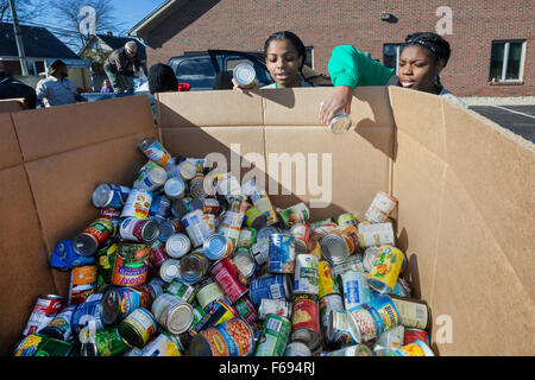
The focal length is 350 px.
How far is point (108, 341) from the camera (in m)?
1.269
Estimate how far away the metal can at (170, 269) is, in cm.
158.8
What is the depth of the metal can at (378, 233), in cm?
176.8
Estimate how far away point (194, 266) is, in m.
1.555
